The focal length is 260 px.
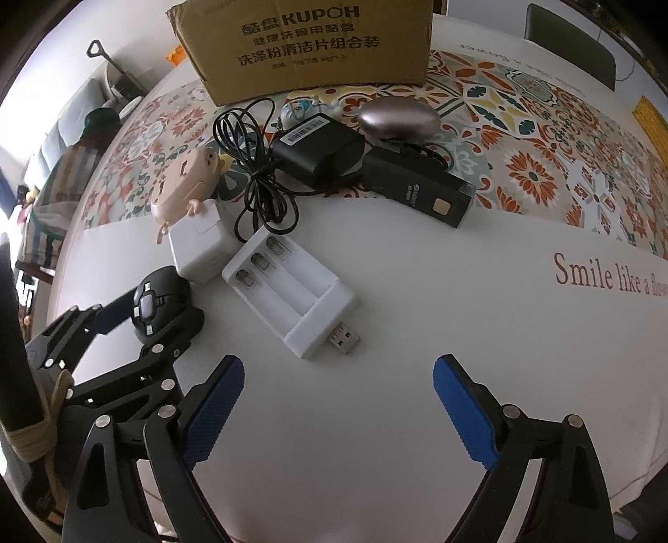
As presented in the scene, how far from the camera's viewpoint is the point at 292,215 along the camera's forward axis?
0.167 meters

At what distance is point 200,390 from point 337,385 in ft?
0.255

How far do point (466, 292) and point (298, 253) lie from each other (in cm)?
10.4

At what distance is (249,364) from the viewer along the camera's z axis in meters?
0.145

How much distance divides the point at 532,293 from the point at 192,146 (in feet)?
1.085

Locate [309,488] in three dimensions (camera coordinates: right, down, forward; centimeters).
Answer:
(-1.7, 12.2, 12.0)

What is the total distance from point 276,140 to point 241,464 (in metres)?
0.213

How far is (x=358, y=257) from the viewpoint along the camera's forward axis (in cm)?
15.4

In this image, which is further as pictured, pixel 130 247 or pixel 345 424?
pixel 130 247

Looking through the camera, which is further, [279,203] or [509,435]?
[279,203]

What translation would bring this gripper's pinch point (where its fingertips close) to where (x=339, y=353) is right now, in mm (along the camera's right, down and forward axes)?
(0, 0, 12)

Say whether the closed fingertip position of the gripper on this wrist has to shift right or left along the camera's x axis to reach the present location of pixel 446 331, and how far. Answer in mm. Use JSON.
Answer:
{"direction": "right", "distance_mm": 61}

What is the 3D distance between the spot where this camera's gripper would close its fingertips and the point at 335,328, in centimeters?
1.9

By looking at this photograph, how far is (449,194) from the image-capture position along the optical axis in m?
0.130

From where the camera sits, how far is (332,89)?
20.6cm

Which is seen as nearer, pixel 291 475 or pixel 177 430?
pixel 177 430

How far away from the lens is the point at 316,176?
14.8cm

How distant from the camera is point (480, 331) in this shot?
0.436ft

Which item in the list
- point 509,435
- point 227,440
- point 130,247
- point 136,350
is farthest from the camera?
point 130,247

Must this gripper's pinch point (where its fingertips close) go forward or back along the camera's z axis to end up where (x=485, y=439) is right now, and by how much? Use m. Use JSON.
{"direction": "back", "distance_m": 0.069}

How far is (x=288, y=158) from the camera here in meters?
0.146

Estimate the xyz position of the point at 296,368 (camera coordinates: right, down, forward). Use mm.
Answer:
(-24, 46, 141)

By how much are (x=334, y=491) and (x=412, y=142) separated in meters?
0.239

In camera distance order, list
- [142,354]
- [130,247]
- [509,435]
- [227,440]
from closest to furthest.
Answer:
1. [509,435]
2. [142,354]
3. [227,440]
4. [130,247]

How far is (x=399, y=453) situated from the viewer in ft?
0.397

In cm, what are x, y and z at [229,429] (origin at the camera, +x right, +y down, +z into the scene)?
(-6.9, 9.0, 13.5)

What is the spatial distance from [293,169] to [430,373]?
0.149 m
